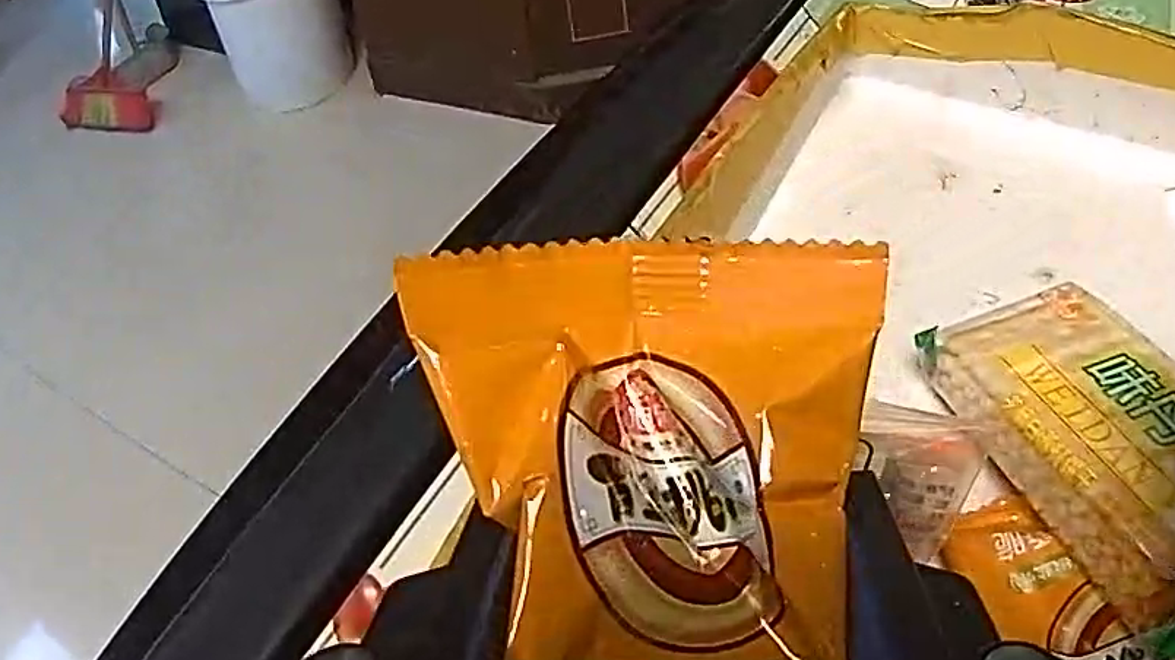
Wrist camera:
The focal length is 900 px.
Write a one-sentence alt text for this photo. An orange snack packet is held up between dark gripper fingers beside a shallow box of other packets, with a pale tiled floor behind.
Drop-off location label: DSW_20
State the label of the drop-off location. DSW_20
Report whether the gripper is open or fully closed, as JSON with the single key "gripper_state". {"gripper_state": "open"}
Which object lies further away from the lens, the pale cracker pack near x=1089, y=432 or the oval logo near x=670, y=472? The pale cracker pack is farther.
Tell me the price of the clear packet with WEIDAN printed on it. I can't tell its price from the photo.
